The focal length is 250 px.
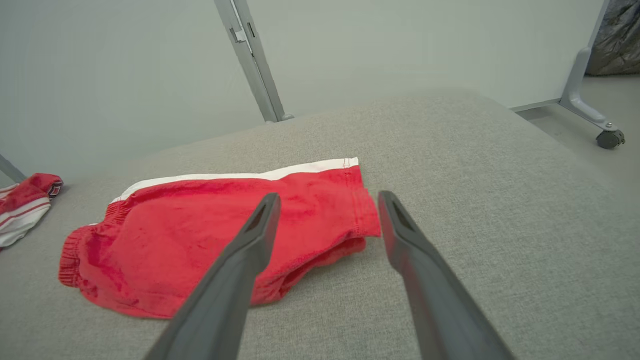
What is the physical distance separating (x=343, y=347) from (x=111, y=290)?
0.665ft

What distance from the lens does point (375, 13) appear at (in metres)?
0.602

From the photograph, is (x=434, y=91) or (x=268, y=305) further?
(x=434, y=91)

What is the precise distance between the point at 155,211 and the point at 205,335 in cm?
24.9

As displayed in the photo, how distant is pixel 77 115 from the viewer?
2.296 ft

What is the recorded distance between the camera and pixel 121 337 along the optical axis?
0.658 ft

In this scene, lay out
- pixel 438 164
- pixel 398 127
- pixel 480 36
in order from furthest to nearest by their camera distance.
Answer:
pixel 480 36
pixel 398 127
pixel 438 164

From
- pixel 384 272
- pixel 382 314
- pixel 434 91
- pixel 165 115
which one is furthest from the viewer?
pixel 165 115

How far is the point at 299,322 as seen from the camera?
0.184 metres

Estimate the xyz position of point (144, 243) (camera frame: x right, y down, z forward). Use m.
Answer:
(-0.164, 0.061, 0.224)

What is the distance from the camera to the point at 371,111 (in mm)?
406

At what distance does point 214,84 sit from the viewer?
0.675 metres

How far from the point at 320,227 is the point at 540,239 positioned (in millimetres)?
177

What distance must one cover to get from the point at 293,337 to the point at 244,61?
662 mm

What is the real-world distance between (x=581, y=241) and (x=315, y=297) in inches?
8.46

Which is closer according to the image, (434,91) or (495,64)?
(434,91)

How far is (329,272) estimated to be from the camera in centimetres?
20.6

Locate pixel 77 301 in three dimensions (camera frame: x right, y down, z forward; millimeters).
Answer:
(-247, 125, 234)

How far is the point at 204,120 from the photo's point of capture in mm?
740

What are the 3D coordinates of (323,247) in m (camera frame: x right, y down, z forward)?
(0.002, 0.050, 0.177)

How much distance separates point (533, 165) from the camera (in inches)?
9.86

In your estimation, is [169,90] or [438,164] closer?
[438,164]

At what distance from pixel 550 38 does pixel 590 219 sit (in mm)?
760
